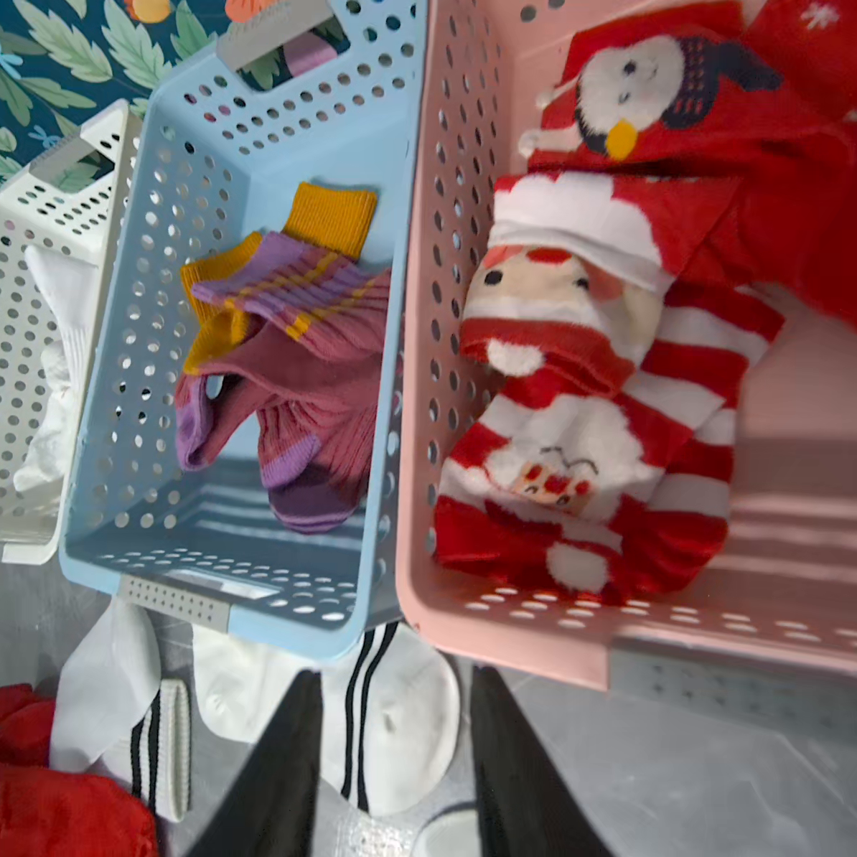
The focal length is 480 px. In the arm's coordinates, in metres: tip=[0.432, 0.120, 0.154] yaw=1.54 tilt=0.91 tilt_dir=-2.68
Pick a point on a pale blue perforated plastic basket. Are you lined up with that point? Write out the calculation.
Pale blue perforated plastic basket: at (175, 540)
Spot straight below the gripper: (484, 658)
Gap right in the image ≈ -0.228 m
Gap up in the image ≈ 0.043 m
Image right, in the arm's axes = (cos(yaw), sin(yaw)) = (cos(1.54), sin(1.54)) = (0.031, 1.000)
Image up, in the arm's axes = (-sin(yaw), cos(yaw)) = (-1.000, 0.031)
Move = gap right * image right + gap up * image up = -0.228 * (0.031, 1.000) + 0.043 * (-1.000, 0.031) = (-0.050, -0.227) m
Target = tip + move = (0.432, 0.120) + (-0.050, -0.227) = (0.382, -0.107) m
Length of the move = sqrt((-0.050)^2 + (-0.227)^2) = 0.232 m
Lined up (within 0.02 m)? 0.232 >= 0.02, so no
